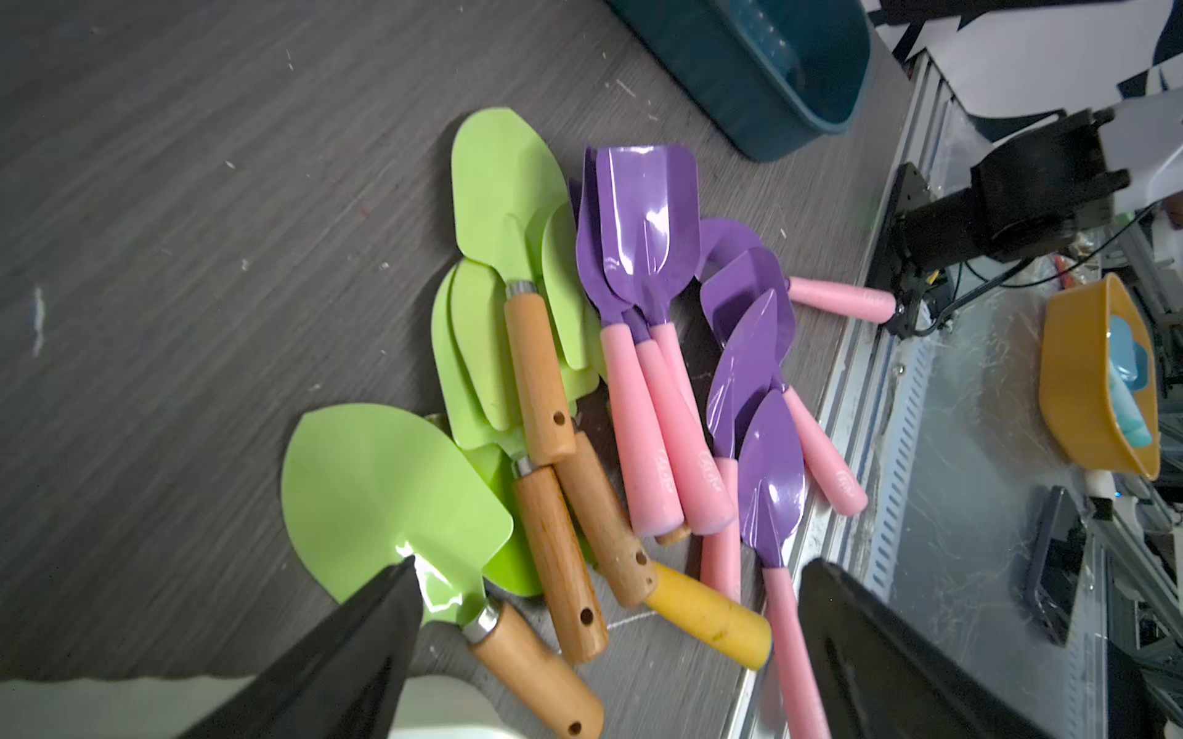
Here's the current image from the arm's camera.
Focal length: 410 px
Hey, could you tell me where the purple shovel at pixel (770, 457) sits relative to the gripper camera? Give me x, y, z in centimetres, with the axes defined as x right, y down, z forward.

11.8, 6.7, 28.8

